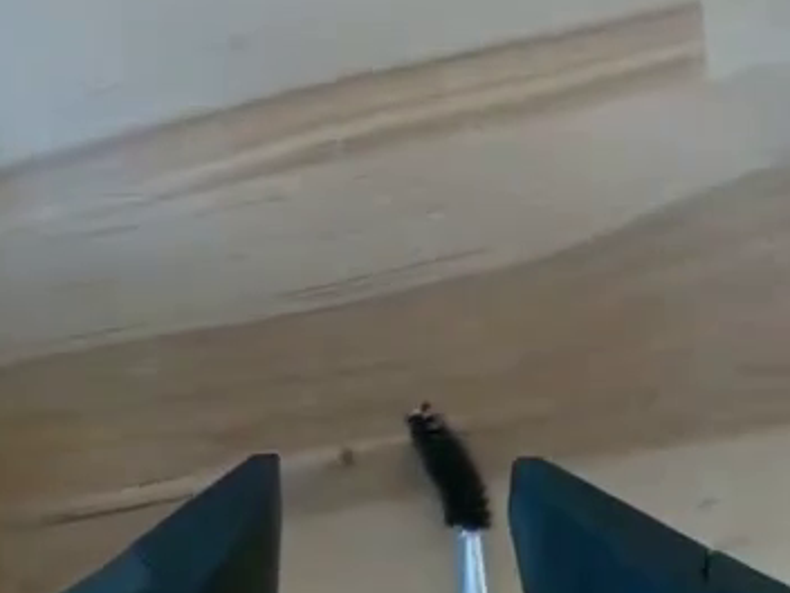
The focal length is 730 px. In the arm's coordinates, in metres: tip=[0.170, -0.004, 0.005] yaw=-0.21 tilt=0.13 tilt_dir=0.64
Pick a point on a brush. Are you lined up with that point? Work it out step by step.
Brush: at (443, 454)
Spot straight below the gripper: (390, 448)
Error right in the image ≈ 0.009 m
Error up in the image ≈ -0.001 m
Image right, in the arm's axes = (cos(yaw), sin(yaw)) = (cos(-0.21), sin(-0.21)) = (0.978, -0.208)
Image up, in the arm's axes = (-sin(yaw), cos(yaw)) = (0.208, 0.978)
Move = error right × image right + error up × image up = 0.009 × (0.978, -0.208) + (-0.001) × (0.208, 0.978) = (0.009, -0.003) m
Target = tip + move = (0.170, -0.004) + (0.009, -0.003) = (0.179, -0.007) m
Length of the move = √(0.009² + (-0.003)²) = 0.009 m
Lined up (within 0.02 m)? 0.009 < 0.02, so yes
